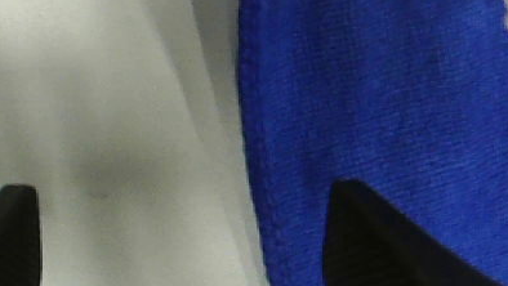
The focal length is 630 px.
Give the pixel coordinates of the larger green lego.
I don't see the larger green lego anywhere in the frame.
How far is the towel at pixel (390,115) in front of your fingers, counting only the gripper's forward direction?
1.1 in.
